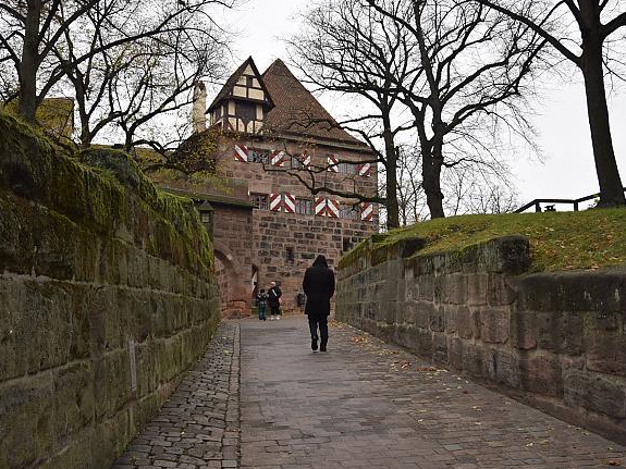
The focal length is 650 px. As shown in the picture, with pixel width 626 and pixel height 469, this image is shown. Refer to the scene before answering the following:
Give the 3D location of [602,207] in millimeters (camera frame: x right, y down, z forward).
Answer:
(5526, -522, 12430)

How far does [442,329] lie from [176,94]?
13.9 m

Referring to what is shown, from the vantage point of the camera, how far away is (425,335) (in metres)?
9.50

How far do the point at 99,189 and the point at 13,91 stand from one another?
1360cm

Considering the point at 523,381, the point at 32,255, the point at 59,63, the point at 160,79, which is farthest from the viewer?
the point at 160,79

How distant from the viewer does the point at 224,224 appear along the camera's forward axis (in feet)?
91.2

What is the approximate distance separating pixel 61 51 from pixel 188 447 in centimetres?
1711

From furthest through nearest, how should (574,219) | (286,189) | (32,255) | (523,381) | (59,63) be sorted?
(286,189), (59,63), (574,219), (523,381), (32,255)

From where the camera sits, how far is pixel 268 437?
5.18m

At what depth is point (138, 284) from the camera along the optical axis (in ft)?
16.6

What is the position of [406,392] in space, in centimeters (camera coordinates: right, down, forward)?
(102, 172, 714)

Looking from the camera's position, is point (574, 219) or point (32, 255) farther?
point (574, 219)

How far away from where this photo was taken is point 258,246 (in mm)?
34602

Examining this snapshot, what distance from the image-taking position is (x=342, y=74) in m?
23.3

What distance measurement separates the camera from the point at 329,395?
7.02m

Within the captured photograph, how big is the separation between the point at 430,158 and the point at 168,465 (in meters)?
18.1

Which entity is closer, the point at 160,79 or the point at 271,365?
the point at 271,365

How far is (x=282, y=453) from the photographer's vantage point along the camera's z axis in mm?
4733

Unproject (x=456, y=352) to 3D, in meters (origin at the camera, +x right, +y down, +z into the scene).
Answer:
(1.78, 1.45, 8.10)

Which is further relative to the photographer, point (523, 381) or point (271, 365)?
point (271, 365)

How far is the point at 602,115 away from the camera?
12.9 m

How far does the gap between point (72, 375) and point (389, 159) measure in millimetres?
20692

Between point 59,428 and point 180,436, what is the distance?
2.00 m
